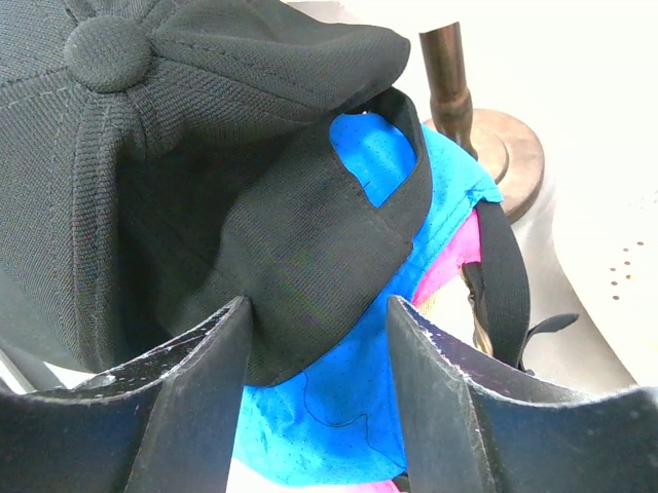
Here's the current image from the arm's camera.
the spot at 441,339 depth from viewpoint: 10.1 cm
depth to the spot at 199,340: 9.9 cm
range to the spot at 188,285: 13.7 cm
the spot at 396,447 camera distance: 14.7 cm
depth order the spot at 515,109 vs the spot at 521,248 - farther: The spot at 515,109
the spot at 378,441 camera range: 14.7 cm
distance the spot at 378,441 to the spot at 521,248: 27.4 cm
